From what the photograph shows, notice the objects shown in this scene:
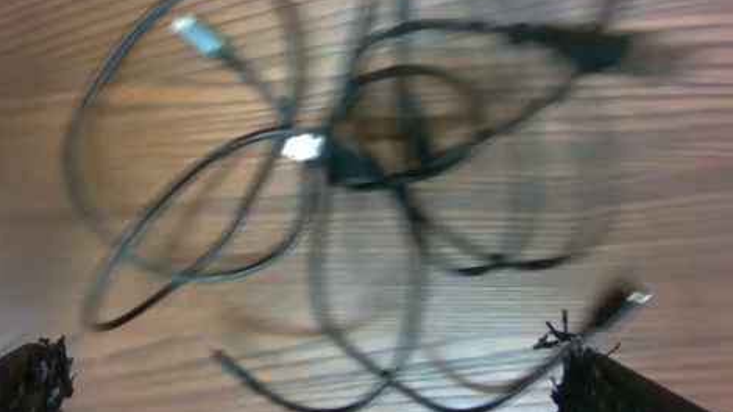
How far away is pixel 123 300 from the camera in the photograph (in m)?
0.322

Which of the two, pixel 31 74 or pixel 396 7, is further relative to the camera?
pixel 31 74

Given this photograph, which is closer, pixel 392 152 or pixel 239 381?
pixel 392 152

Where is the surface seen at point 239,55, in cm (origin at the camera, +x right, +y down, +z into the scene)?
(-7.0, -8.3, 27.0)

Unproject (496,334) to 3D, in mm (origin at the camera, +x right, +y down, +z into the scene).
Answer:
(72, 72, 296)

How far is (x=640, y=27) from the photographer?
24.4cm

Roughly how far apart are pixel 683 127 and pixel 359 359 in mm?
211

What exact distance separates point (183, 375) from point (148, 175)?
0.449ft

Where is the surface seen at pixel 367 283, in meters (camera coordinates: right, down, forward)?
(0.000, 0.045, 0.297)

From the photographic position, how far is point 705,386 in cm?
28.8

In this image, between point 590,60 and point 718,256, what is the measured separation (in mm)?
118

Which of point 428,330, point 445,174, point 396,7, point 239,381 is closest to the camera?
point 396,7

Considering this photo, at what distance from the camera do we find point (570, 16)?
0.809 ft

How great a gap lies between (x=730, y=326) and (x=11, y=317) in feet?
1.452

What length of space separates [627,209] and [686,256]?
38 mm

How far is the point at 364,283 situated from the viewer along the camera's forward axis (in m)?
0.297

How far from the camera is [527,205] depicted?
0.274m

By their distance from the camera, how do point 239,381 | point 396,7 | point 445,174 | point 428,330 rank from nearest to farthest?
1. point 396,7
2. point 445,174
3. point 428,330
4. point 239,381

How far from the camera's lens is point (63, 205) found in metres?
0.309

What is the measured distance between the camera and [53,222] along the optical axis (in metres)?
0.314

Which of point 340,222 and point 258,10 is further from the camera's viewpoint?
point 340,222

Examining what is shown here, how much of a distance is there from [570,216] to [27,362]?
0.252m

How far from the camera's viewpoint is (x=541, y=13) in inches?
9.74
